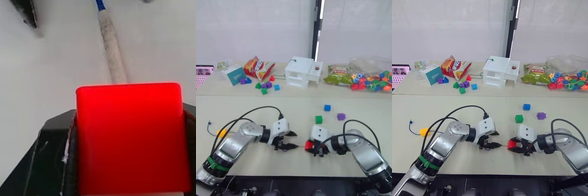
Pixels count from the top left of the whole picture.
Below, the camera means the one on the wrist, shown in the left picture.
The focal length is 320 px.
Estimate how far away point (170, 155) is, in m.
0.081
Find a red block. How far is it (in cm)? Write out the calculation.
Pixel: (133, 137)
Opposite edges: (131, 85), (135, 194)
Size in the image = sqrt((135 - 131)^2 + (194 - 85)^2) = 109 px
Actual size: about 2.8 cm
Distance = focal length * actual size / size in the image = 320 * 2.8 / 109 = 8.2 cm
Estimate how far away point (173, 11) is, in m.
0.124
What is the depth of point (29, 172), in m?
0.067
